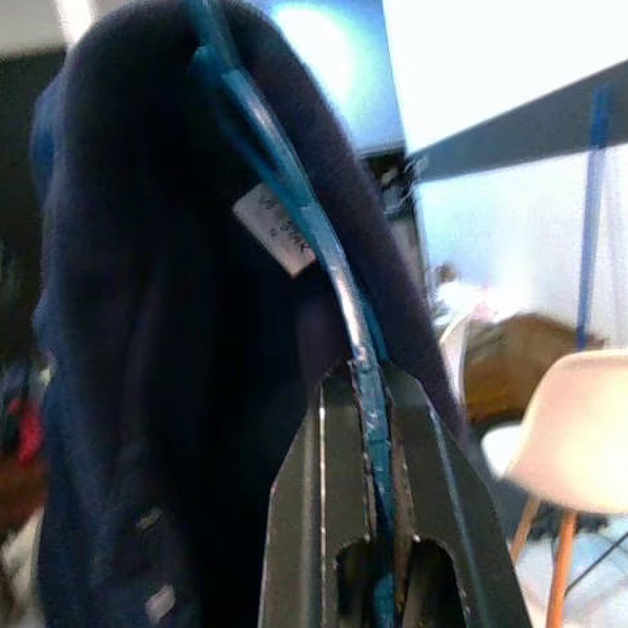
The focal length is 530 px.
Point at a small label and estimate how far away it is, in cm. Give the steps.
Pixel: (258, 209)
Endpoints: (246, 195), (307, 265)
Span in the image = sqrt((307 - 246)**2 + (265 - 195)**2) = 93 px
Physical span ~ 2.1 cm
Distance = focal length * physical span / span in the image = 530 * 2.1 / 93 = 12.0 cm
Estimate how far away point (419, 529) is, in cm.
6.5
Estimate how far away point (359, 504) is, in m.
0.068
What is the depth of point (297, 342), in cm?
13.2
